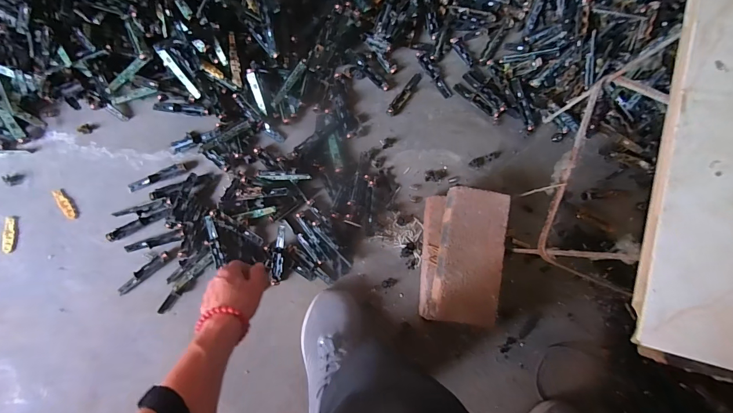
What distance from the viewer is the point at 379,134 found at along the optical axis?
0.69 m

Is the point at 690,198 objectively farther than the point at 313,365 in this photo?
No

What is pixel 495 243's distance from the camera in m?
0.60

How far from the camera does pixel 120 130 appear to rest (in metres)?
0.64

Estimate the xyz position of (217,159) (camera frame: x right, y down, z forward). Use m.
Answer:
(-0.269, -0.084, 0.640)

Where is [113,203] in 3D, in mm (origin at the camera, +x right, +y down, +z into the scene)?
(-446, -5, 623)

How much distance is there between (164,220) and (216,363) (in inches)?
14.38

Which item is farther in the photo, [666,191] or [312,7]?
[312,7]

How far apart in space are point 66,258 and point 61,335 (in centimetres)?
12.7

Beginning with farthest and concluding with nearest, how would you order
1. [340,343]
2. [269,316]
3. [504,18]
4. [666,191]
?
[504,18]
[269,316]
[340,343]
[666,191]

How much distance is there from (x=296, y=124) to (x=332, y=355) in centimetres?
41.7

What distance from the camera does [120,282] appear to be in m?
0.61

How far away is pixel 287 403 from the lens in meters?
0.63

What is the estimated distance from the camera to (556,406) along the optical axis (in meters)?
0.64

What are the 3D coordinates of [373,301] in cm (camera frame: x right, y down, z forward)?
(1.3, 17.3, 64.4)

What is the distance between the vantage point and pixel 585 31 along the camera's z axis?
0.66m

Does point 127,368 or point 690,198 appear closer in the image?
point 690,198

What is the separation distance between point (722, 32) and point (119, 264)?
0.81 m

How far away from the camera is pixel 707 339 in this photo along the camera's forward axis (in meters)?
0.23

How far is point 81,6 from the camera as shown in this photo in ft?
1.74

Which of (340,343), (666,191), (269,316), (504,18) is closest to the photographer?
(666,191)

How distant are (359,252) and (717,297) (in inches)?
19.27

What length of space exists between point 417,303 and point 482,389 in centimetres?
19.4
